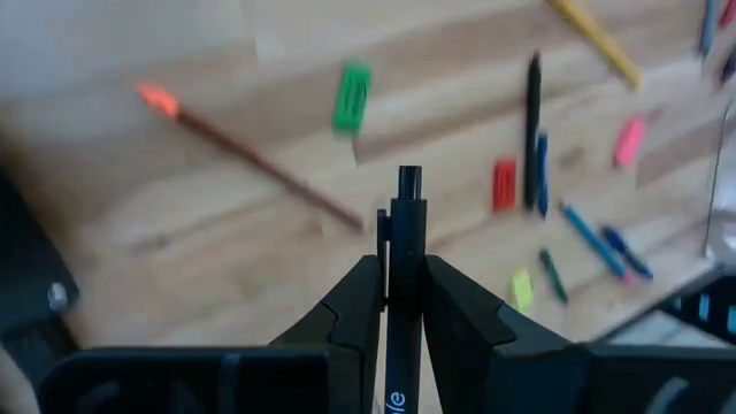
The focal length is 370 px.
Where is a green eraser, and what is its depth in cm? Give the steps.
Location: (357, 73)
Edges: (345, 132), (359, 63)
Apparent size = √((359 - 345)² + (132 - 63)²) = 70 px
Physical size ≈ 5.0 cm
Distance = focal length · physical size / apparent size = 370 · 5.0 / 70 = 26.4 cm
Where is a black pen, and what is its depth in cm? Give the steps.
Location: (535, 67)
Edges: (530, 211), (534, 54)
Apparent size = √((534 - 530)² + (211 - 54)²) = 157 px
Physical size ≈ 14.4 cm
Distance = focal length · physical size / apparent size = 370 · 14.4 / 157 = 33.9 cm
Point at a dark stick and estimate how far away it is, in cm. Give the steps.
Location: (200, 127)
Edges: (179, 113), (362, 225)
Apparent size = √((362 - 179)² + (225 - 113)²) = 215 px
Physical size ≈ 15.2 cm
Distance = focal length · physical size / apparent size = 370 · 15.2 / 215 = 26.2 cm
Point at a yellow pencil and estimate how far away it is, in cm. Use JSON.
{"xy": [581, 18], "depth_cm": 32.9}
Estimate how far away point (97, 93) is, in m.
0.215
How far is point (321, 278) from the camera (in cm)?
30.3
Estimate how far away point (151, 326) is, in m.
0.262
